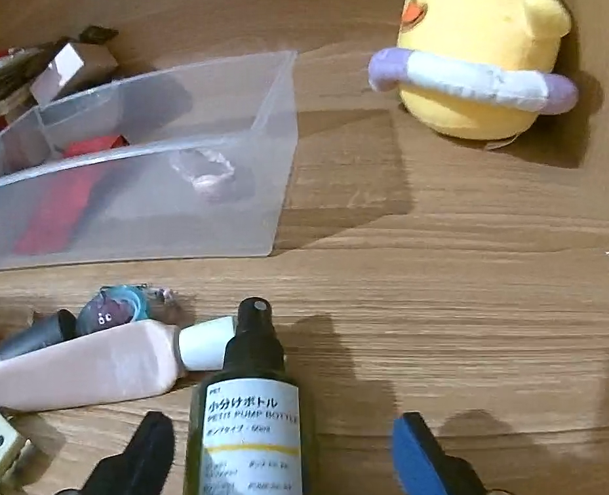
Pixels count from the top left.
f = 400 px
Which one is more in the foreground, the dark green pump bottle at (x=249, y=448) or point (x=52, y=141)? -> The dark green pump bottle at (x=249, y=448)
the depth at the yellow plush chick at (x=478, y=40)? -> About 22.0 centimetres
For this image, determine the depth of the pink tube at (x=72, y=376). -> About 14.6 centimetres
Say which is nearer to the lens: point (x=554, y=185) or point (x=16, y=132). -> Point (x=554, y=185)
I want to know how far point (x=491, y=167) is from the camera. -> About 27.2 centimetres
